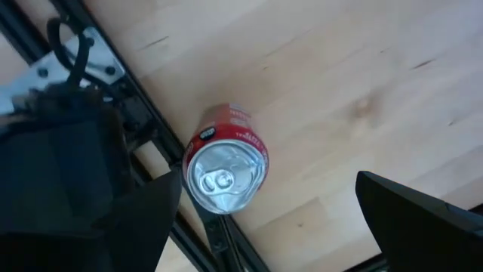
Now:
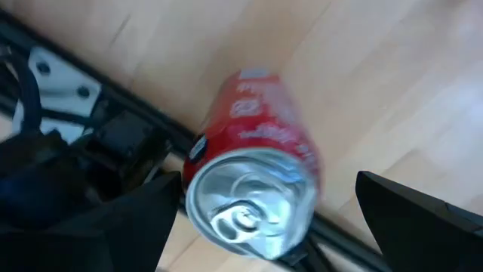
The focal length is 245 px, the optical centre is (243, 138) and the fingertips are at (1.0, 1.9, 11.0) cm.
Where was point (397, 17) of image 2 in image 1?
[327, 111]
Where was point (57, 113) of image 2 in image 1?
[92, 77]
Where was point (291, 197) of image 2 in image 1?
[253, 173]
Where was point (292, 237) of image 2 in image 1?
[243, 201]
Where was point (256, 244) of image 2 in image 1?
[221, 198]
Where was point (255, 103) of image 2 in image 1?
[244, 122]
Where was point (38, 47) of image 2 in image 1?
[92, 27]
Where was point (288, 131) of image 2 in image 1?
[259, 141]
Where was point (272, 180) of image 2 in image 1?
[246, 161]
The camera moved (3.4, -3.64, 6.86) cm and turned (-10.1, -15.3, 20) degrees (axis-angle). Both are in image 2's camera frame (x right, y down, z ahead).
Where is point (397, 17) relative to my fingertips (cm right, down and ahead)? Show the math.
Match in image 1: (327, 111)
Lens distortion: small
Without the rotation = (327, 111) rotated by (10.1, 15.3, -20) degrees = (389, 14)
Parallax in x = 389 - 397 = -8 px, too small to triangulate
Estimated depth: about 17.3 cm
Right of the camera = (x - centre x) * depth / focal length = (397 - 243) * 17.3 / 245 = 10.9 cm
Down from the camera = (y - centre y) * depth / focal length = (17 - 138) * 17.3 / 245 = -8.5 cm
From the fingertips = (right, down, depth) - fingertips = (10.9, -8.5, 17.3) - (1.0, 1.9, 11.0) = (9.9, -10.4, 6.3) cm
Would closing now pinch that exact spot? no
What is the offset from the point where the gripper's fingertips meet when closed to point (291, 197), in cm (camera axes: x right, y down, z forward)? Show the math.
Match in image 1: (253, 173)
Lens distortion: small
Without the rotation = (253, 173) rotated by (10.1, 15.3, -20) degrees = (324, 113)
Parallax in y = 113 - 197 = -84 px
Pixels from centre = 113 - 138 = -25 px
Depth = (focal length * move down - pixels from centre * move ahead) / parallax = (245 * (-3.64) - (-25) * 6.86) / (-84) = (-891.8 - (-171.5)) / (-84) = -720.3 / (-84) = 8.6 cm
Right of the camera = (x - centre x) * depth / focal length = (291 - 243) * 8.6 / 245 = 1.7 cm
Down from the camera = (y - centre y) * depth / focal length = (197 - 138) * 8.6 / 245 = 2.1 cm
From the fingertips = (right, down, depth) - fingertips = (1.7, 2.1, 8.6) - (1.0, 1.9, 11.0) = (0.7, 0.2, -2.4) cm
Would closing now pinch that exact spot? yes
